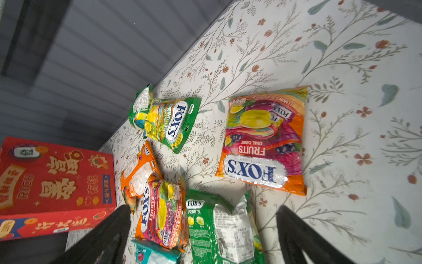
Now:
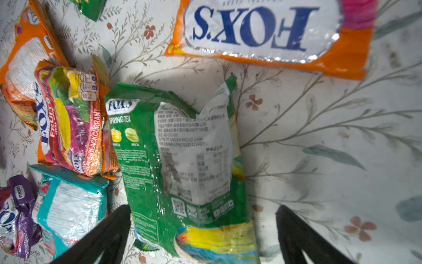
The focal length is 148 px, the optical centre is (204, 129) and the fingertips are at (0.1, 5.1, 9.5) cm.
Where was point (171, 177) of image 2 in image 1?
[222, 246]
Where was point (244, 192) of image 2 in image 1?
[264, 260]
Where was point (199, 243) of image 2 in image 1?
out of view
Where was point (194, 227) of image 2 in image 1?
out of view
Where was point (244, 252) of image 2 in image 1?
out of view
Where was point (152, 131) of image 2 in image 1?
[212, 219]
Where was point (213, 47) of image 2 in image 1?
[237, 176]
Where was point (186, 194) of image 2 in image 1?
[230, 256]
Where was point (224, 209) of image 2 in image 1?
out of view
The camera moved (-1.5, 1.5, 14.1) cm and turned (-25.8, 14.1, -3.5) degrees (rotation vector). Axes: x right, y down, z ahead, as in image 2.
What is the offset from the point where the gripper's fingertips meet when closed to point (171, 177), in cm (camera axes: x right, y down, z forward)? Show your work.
In image 1: (222, 246)
Lens distortion: small, but non-square pixels can throw off triangulation
Depth by eye ≈ 10.2 cm
Right of the camera ≈ -2.3 cm
Down from the camera ≈ 3.0 cm
Offset = (right, down, depth) − fingertips = (-2.3, 3.0, 10.2) − (0.1, 5.1, 9.5) = (-2.4, -2.1, 0.7) cm
Is that point where the fingertips would close? maybe
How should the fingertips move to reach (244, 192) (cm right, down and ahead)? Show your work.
In image 1: (264, 260)
Lens distortion: small, but non-square pixels can throw off triangulation
Depth by eye ≈ 10.7 cm
Right of the camera ≈ 2.9 cm
Down from the camera ≈ 4.2 cm
Offset = (right, down, depth) − fingertips = (2.9, 4.2, 10.7) − (0.1, 5.1, 9.5) = (2.8, -0.9, 1.2) cm
Is that point where the fingertips would close? maybe
